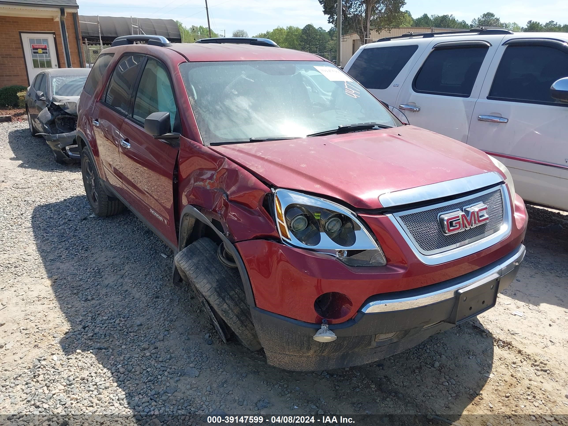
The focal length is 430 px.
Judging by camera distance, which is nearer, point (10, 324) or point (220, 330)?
point (220, 330)

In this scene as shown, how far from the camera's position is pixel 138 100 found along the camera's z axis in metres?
3.65

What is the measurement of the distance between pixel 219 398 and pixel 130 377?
0.61 metres

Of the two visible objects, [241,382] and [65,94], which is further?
[65,94]

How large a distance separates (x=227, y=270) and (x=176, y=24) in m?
36.2

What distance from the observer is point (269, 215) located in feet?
7.07

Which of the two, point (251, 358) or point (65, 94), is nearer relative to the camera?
point (251, 358)

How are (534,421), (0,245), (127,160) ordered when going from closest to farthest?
(534,421) < (127,160) < (0,245)

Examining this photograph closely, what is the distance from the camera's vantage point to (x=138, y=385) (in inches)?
103

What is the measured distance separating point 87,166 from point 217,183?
11.4 feet

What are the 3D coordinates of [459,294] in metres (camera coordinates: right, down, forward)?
(0.88, 0.41, 2.16)

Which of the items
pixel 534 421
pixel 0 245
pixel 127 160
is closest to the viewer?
pixel 534 421

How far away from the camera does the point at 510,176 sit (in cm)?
283

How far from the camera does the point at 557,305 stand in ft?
11.4

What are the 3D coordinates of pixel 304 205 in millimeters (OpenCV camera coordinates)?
(103, -38, 2123)

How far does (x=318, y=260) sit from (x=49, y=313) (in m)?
2.49

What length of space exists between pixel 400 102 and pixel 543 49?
1.60 metres

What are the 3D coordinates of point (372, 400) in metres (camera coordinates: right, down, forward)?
(0.52, 1.10, 2.51)

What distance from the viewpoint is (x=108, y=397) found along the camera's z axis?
2523 millimetres

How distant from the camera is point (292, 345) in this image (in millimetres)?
2164

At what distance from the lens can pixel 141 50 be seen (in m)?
3.80

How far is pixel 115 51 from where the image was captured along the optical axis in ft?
14.6

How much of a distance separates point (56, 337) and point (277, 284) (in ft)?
6.41
